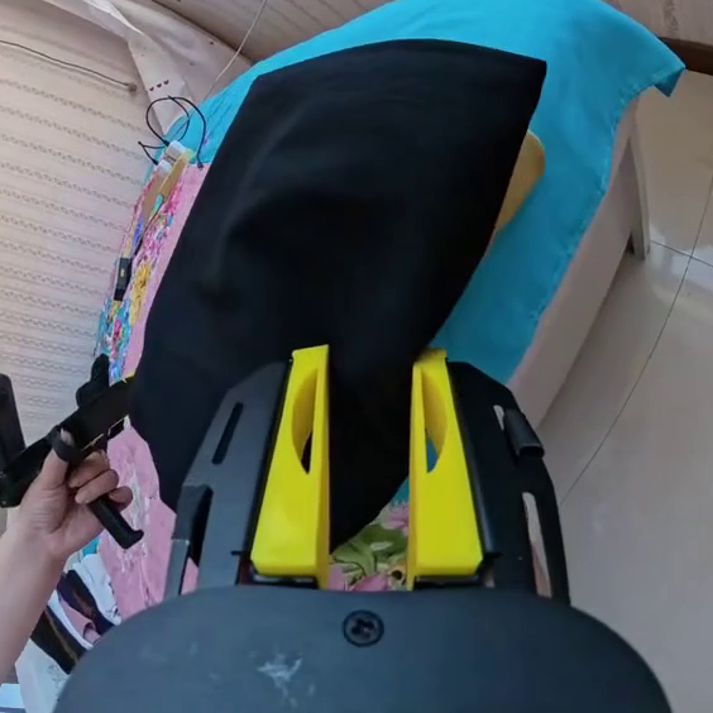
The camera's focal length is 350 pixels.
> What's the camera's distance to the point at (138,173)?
167 centimeters
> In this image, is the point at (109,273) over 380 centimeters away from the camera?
no
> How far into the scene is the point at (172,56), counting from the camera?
126 centimeters
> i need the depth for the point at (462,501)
7 centimeters
